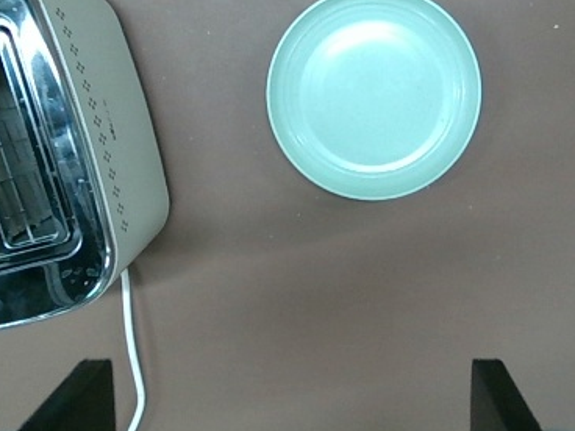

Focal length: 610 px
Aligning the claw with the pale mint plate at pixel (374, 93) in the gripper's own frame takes 5 centimeters to the right and 7 centimeters up.
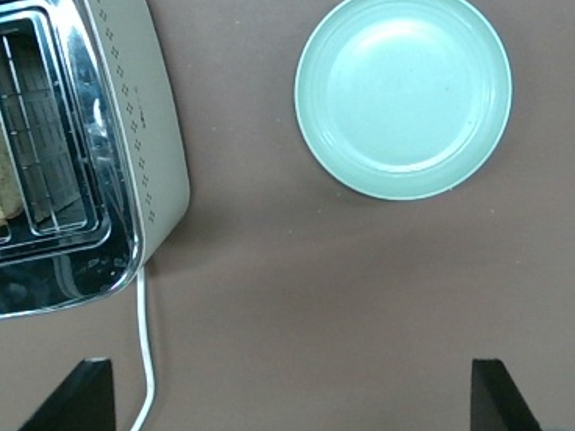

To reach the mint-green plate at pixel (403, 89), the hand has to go right.
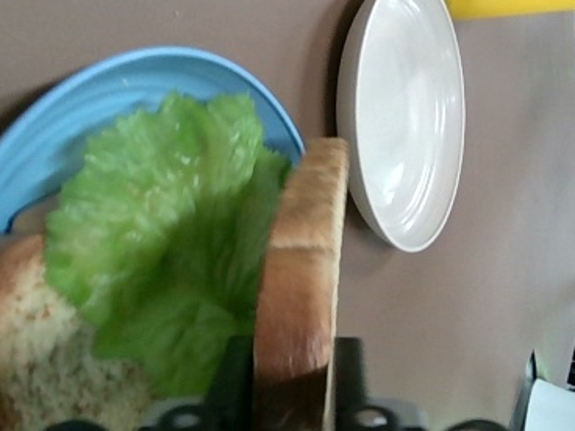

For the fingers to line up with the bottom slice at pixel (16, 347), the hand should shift 8 centimeters to the left.
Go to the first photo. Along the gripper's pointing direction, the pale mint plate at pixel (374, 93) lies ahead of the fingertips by 42 centimeters.
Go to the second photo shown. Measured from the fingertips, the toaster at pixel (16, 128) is 32 centimeters away.
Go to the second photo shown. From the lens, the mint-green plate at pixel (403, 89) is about 57 centimeters away.
